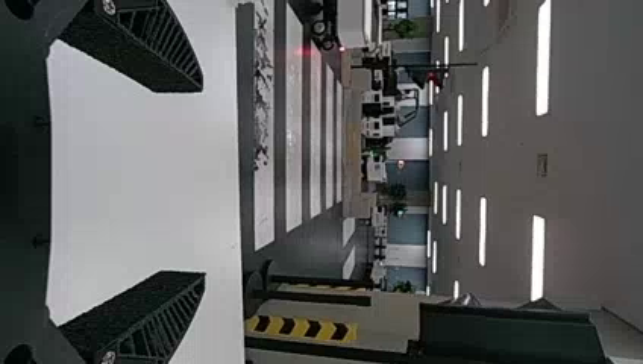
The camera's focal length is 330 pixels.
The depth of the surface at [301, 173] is 3.742m.
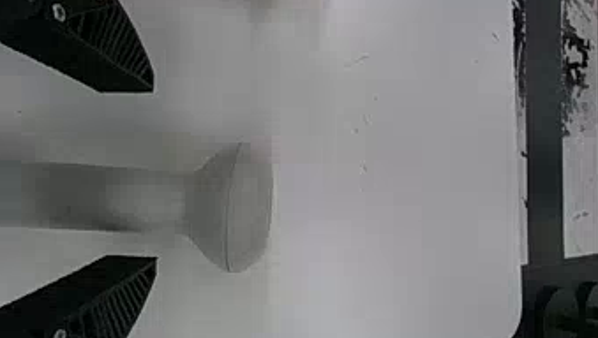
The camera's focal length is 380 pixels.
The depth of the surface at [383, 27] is 0.325m.
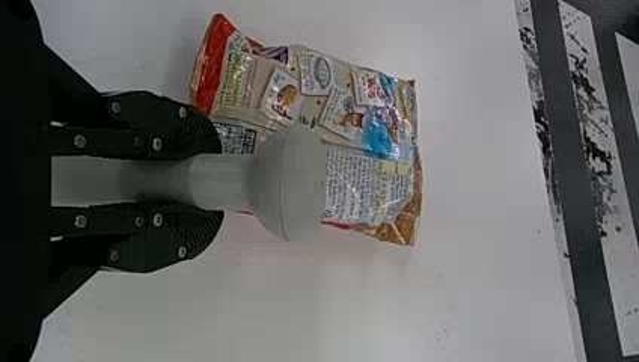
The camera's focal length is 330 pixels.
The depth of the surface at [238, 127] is 0.236m.
